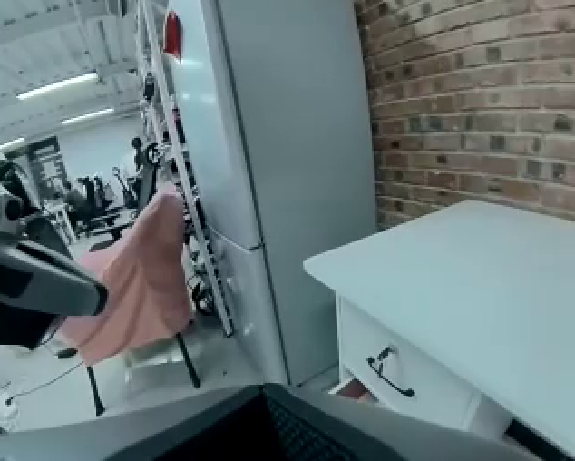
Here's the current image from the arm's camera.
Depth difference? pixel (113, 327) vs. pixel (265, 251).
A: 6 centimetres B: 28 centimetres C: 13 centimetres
C
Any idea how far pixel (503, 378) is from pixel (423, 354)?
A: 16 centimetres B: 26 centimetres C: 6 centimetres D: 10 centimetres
A
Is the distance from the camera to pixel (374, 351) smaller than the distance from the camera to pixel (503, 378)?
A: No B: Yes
A
